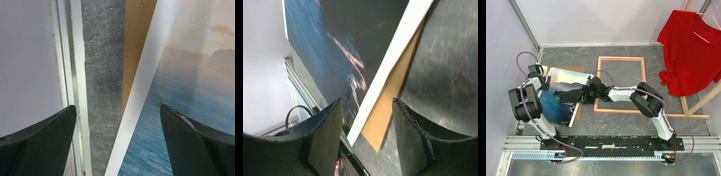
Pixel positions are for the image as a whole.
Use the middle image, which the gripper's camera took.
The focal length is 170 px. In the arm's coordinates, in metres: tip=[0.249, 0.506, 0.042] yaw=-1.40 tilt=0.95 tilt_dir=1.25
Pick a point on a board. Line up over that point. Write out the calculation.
Board: pixel (388, 105)
Going straight down, the gripper lands at: (389, 91)
Error right in the image ≈ 0.000 m
Error up in the image ≈ -0.016 m
Image right, in the arm's axes = (cos(yaw), sin(yaw)) = (cos(-1.40), sin(-1.40)) = (0.170, -0.985)
Image up, in the arm's axes = (-sin(yaw), cos(yaw)) = (0.985, 0.170)
Move = error right · image right + error up · image up = 0.000 · (0.170, -0.985) + (-0.016) · (0.985, 0.170) = (-0.016, -0.003) m
Target = tip + move = (0.249, 0.506) + (-0.016, -0.003) = (0.233, 0.503) m
Length of the move = √((-0.016)² + (-0.003)²) = 0.016 m
Lined up already (within 0.02 m)? 0.016 < 0.02, so yes
